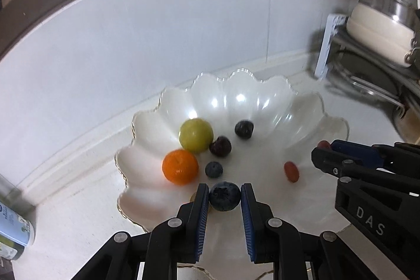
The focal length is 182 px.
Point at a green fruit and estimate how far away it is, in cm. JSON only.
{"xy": [196, 135], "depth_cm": 23.5}
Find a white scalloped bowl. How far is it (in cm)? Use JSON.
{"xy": [144, 119], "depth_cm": 22.9}
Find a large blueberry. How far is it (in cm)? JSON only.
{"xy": [225, 196], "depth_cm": 11.7}
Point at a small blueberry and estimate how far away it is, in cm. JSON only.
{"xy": [214, 170], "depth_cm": 22.6}
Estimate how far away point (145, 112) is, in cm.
23.1
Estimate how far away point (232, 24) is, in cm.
24.6
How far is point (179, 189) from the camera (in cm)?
22.0
